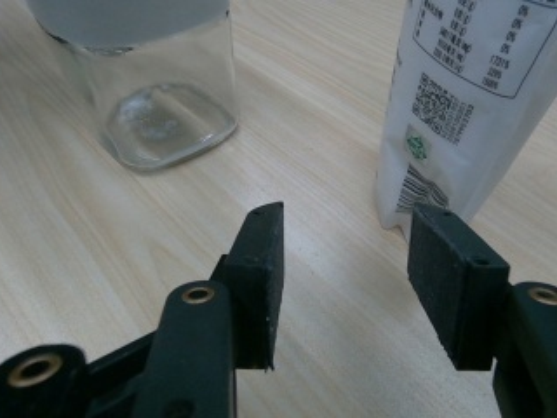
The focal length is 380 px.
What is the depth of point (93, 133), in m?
0.208
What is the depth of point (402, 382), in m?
0.137
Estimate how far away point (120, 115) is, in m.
0.165
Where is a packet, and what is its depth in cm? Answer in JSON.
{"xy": [489, 53], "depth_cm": 9.4}
